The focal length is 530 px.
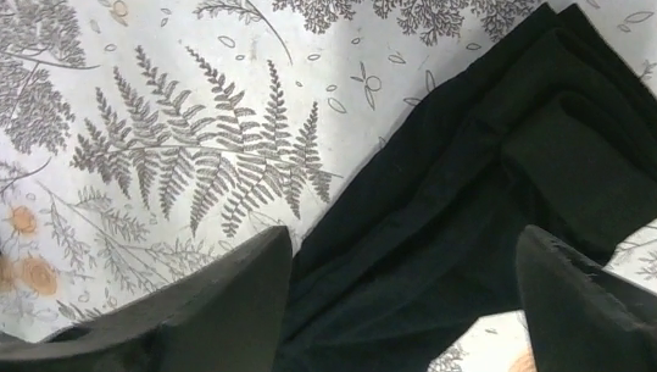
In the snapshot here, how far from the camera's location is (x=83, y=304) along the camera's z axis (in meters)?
0.361

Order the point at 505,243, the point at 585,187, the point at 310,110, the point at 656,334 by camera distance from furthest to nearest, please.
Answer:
1. the point at 310,110
2. the point at 505,243
3. the point at 585,187
4. the point at 656,334

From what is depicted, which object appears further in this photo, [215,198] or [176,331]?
[215,198]

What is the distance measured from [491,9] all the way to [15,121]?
27.2 centimetres

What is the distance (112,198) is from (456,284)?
20.3 cm

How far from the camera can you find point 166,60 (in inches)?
10.55

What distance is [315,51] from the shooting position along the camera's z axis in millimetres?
235

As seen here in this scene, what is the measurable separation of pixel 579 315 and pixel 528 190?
0.392 ft

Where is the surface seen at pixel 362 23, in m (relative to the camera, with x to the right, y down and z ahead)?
(0.015, -0.069, 0.222)

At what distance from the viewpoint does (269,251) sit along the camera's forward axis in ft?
0.411

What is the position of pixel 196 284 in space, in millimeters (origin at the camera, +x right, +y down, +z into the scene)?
(-25, 19, 106)

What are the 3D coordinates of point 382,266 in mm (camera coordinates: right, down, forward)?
(23, 33, 219)

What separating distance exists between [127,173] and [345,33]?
15.2 centimetres

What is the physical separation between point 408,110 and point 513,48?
55mm

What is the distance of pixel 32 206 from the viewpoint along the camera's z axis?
345mm

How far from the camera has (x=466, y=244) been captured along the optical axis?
0.204 m

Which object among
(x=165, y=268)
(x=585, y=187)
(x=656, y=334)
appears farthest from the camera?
(x=165, y=268)

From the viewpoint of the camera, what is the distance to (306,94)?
0.801 ft

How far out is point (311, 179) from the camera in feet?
0.852

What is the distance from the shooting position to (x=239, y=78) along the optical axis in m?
0.255

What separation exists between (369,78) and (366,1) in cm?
3.2

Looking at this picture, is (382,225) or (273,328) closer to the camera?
(273,328)

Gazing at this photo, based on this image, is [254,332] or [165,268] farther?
[165,268]
